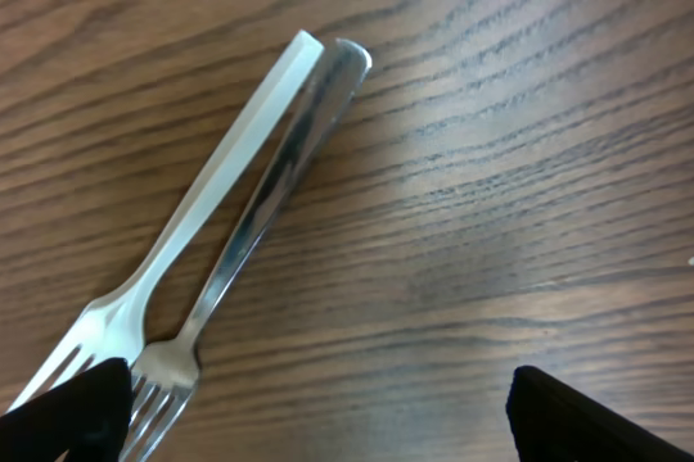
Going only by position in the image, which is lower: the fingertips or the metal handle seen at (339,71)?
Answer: The fingertips
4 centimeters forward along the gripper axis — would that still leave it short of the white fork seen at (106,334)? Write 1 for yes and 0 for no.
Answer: 1
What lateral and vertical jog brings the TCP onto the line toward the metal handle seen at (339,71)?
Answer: 0.6 centimeters to the right, 6.0 centimeters up
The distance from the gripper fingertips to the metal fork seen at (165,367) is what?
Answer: 9.2 centimeters
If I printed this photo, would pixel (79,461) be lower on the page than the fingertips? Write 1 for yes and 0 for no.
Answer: 1
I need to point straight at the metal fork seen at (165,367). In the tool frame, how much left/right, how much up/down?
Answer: 6.0 centimeters to the left, 4.6 centimeters down
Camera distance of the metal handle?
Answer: 13.0 centimeters
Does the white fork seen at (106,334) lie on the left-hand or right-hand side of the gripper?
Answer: Left
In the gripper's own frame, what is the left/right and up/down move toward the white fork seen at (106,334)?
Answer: 8.2 centimeters to the left, 3.3 centimeters down
